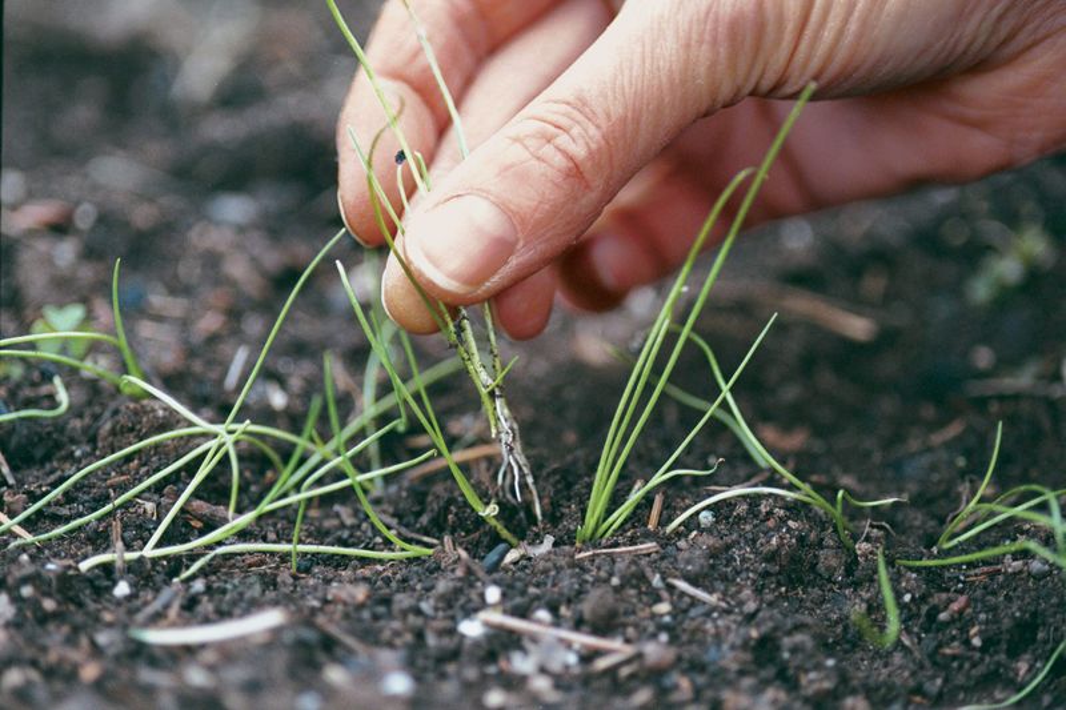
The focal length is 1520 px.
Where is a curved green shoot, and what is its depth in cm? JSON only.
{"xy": [732, 496], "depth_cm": 18.8}
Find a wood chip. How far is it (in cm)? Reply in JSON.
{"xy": [553, 633], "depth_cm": 16.7}
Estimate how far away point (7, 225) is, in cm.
25.4
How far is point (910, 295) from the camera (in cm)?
26.8
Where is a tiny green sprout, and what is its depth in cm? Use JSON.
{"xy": [889, 610], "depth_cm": 16.7}
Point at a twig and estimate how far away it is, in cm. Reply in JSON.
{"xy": [805, 308], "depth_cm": 26.6}
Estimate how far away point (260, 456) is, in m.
0.212
